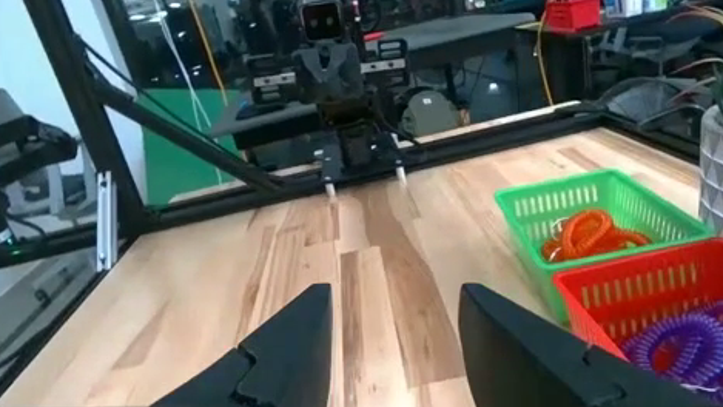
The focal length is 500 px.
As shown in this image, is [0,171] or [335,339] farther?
[0,171]

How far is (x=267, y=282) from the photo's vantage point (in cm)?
53.7

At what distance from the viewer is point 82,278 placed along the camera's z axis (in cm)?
66.8

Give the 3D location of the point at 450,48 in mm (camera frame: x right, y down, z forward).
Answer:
(202, -351, 1149)

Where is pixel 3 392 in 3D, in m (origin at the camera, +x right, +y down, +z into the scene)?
(-0.332, 0.175, 0.447)

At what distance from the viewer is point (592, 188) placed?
464 millimetres

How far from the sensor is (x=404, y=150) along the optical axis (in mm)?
793

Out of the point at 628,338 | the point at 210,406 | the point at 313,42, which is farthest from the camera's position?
the point at 313,42

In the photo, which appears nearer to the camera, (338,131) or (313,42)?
(313,42)

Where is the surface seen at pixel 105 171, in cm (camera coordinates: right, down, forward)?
(-38.1, -4.7, 73.4)

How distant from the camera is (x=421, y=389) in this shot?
34.2 centimetres

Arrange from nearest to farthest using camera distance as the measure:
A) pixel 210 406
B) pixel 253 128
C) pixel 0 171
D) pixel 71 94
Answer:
pixel 210 406
pixel 71 94
pixel 0 171
pixel 253 128

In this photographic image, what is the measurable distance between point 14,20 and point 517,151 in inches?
120.31

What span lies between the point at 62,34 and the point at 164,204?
293mm

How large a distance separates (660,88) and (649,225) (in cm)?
47.2

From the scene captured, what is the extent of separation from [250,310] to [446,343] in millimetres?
204

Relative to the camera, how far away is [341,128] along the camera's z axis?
0.742 m

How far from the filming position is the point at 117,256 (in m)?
0.720

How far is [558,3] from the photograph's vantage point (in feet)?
7.783

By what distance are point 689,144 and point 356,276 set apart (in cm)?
43.4

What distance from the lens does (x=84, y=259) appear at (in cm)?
75.3

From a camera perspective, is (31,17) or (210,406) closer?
(210,406)

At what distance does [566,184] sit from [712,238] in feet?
0.506
